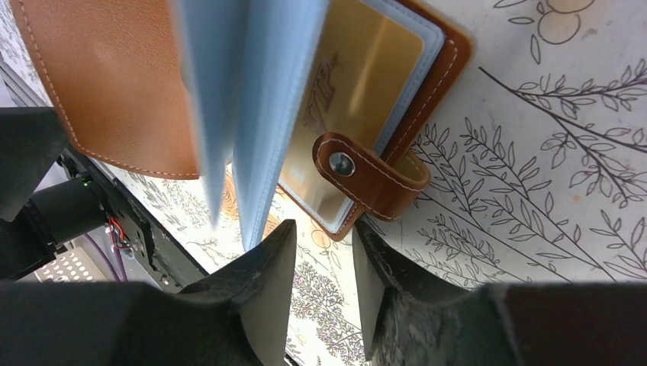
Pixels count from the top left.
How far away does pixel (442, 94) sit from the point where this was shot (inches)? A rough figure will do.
4in
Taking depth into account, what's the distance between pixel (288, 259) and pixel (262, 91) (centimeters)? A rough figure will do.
6cm
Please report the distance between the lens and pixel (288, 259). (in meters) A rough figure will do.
0.12m
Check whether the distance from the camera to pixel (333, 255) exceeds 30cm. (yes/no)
no
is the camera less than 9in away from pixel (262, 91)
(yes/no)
yes
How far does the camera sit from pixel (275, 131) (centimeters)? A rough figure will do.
9cm
